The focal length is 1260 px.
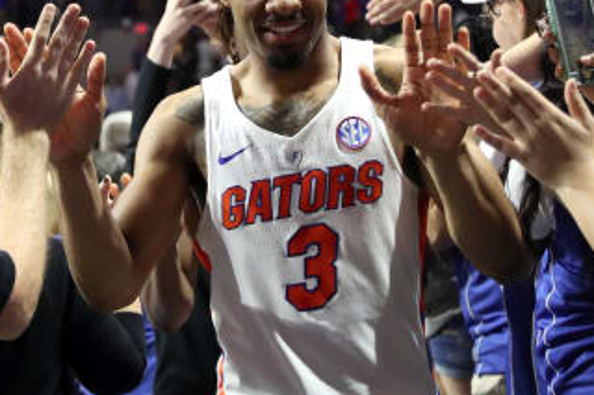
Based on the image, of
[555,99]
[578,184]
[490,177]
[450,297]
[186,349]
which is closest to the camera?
[578,184]

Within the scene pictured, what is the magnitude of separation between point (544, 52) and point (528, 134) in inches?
50.1

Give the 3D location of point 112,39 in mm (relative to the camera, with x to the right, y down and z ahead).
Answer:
(-2582, -2205, 17509)

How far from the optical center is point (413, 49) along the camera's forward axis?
251cm

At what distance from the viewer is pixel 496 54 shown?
7.20ft

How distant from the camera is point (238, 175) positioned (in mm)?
2830

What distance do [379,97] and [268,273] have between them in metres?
0.50

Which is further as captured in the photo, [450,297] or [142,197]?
[450,297]

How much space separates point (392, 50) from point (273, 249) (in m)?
0.60

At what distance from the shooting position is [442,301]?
472cm

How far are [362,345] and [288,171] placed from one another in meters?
0.41

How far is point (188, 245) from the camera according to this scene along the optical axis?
3.35 meters

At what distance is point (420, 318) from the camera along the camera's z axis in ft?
9.29

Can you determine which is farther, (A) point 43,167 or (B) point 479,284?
(B) point 479,284

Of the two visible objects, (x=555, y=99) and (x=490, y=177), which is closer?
(x=490, y=177)

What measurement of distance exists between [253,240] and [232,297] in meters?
0.14

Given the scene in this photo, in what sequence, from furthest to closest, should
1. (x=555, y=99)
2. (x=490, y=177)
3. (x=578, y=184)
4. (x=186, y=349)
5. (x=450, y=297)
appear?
(x=450, y=297) → (x=186, y=349) → (x=555, y=99) → (x=490, y=177) → (x=578, y=184)

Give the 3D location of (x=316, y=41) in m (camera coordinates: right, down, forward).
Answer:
(0.05, -0.37, 2.98)

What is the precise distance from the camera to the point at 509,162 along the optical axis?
3.57m

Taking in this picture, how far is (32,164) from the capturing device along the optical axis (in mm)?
2195

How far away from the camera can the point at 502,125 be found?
84.9 inches

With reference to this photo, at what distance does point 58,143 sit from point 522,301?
5.21ft

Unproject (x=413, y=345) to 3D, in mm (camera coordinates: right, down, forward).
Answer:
(251, 321, 2777)
